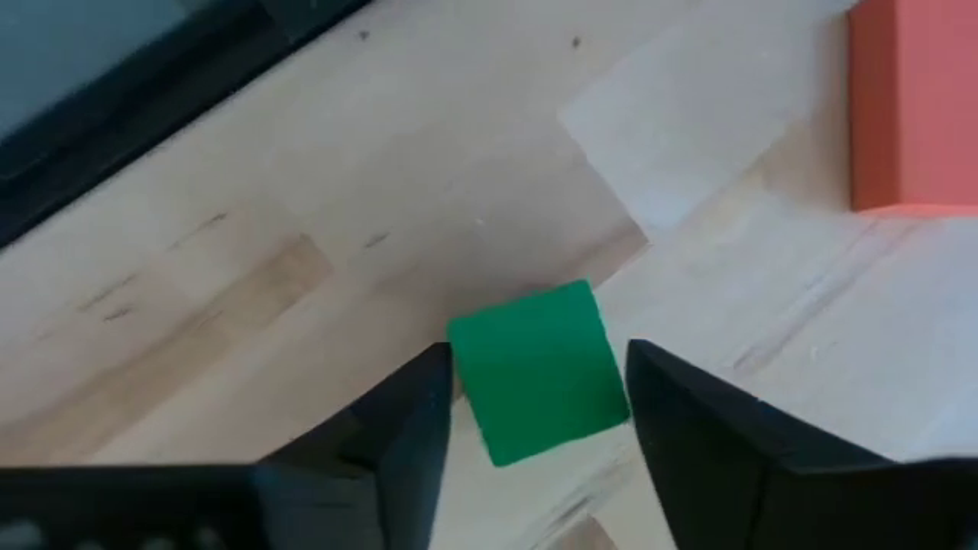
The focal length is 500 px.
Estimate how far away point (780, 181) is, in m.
0.138
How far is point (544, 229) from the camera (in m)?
0.130
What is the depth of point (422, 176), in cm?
12.8
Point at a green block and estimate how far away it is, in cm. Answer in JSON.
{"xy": [531, 350], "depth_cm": 9.6}
